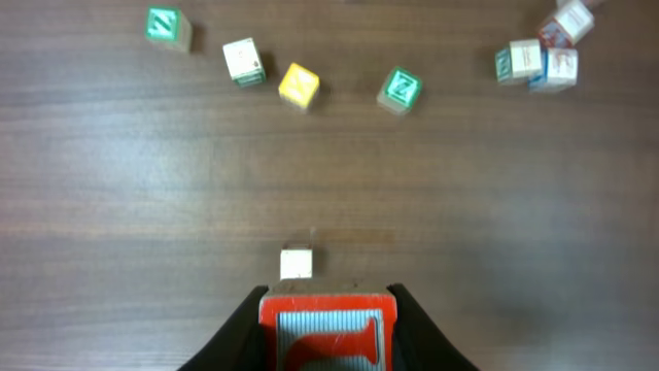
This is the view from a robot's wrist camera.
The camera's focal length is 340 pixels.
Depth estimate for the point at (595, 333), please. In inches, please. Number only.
14.2
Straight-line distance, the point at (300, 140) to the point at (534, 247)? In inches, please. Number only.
10.9
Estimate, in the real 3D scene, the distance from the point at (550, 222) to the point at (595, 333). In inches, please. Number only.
5.2
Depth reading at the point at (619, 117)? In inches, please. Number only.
14.1
